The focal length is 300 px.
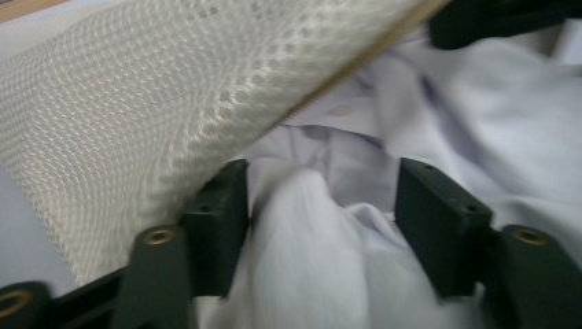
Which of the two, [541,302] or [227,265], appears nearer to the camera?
[541,302]

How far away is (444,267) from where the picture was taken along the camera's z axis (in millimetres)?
72

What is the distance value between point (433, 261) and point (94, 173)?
0.421 ft

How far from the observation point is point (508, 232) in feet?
0.211

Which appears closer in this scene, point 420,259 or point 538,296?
point 538,296

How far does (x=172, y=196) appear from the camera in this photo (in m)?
0.081

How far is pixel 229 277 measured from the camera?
7.9 cm

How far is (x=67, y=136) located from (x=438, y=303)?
0.490 ft

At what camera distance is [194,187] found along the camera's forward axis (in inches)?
3.27

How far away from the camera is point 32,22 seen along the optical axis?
280mm

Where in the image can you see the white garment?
[302, 226]

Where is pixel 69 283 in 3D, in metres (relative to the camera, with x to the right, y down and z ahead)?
(-0.105, 0.056, 0.140)

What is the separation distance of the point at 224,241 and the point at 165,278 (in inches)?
0.77

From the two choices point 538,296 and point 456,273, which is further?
point 456,273

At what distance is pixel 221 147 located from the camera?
0.082 meters

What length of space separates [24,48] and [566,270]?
36.7cm

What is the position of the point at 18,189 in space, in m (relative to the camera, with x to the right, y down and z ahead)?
(-0.161, 0.015, 0.174)

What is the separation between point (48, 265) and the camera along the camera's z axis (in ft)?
0.490
